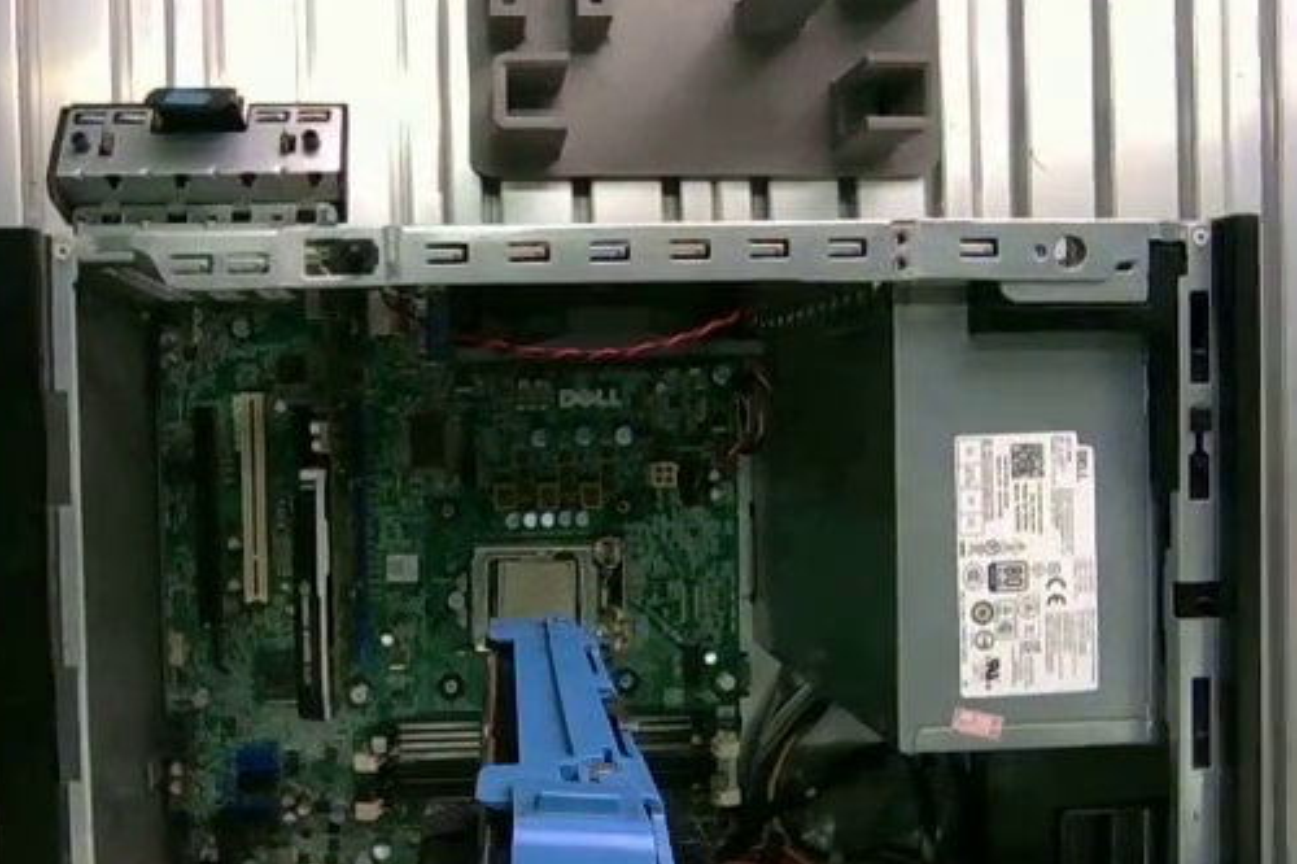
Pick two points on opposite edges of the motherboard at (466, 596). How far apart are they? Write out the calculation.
Actual span ≈ 24.3 cm
Endpoints: (164, 605), (740, 588)
Apparent span = √((740 − 164)² + (605 − 588)²) = 576 px
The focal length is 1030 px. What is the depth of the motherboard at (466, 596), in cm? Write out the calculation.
Depth = focal length × actual span ÷ apparent span = 1030 × 24.3 ÷ 576 = 43.5 cm
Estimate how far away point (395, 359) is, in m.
0.431
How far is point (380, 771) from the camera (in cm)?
42.6
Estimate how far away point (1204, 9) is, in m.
0.464
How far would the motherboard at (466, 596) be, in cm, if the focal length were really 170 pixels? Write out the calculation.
Depth = focal length × actual span ÷ apparent span = 170 × 24.3 ÷ 576 = 7.2 cm
